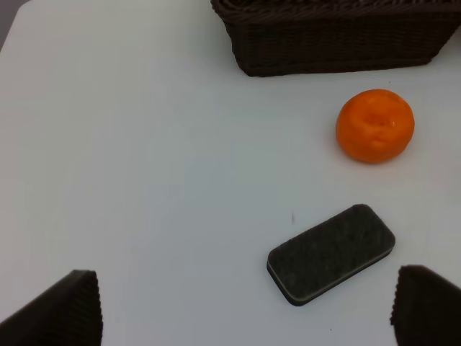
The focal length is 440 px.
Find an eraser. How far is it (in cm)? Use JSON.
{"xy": [331, 254], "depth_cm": 37.8}
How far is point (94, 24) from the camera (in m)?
0.57
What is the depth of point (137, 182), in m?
0.44
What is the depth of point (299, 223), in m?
0.41
